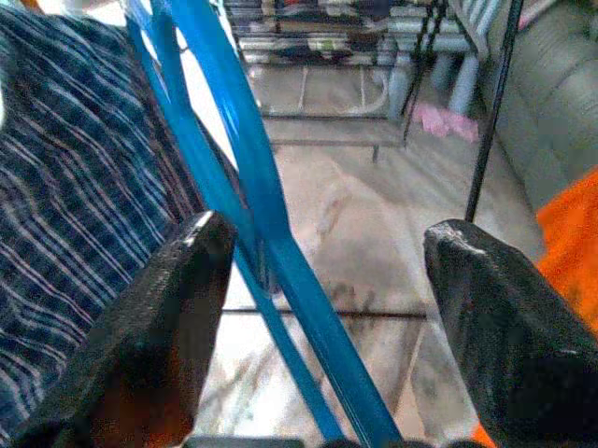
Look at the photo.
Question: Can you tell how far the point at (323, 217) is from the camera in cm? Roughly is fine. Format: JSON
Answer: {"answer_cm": 103}

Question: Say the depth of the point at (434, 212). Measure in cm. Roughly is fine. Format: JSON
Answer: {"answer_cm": 103}

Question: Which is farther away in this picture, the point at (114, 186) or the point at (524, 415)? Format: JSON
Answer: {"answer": "point at (114, 186)"}

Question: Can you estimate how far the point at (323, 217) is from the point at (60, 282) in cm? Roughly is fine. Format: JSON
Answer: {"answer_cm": 82}

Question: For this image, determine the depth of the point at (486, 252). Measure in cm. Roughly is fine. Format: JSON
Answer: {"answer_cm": 8}

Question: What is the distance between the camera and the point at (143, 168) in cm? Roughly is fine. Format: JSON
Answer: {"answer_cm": 27}

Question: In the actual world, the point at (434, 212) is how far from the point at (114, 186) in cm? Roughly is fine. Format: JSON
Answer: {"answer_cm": 92}

